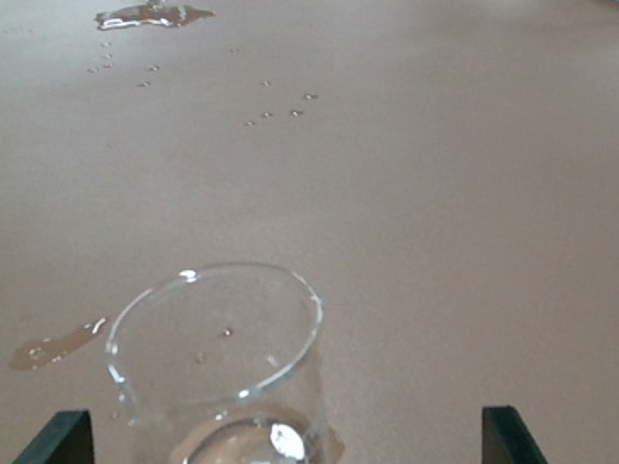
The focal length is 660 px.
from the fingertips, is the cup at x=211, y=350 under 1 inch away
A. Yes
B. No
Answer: B.
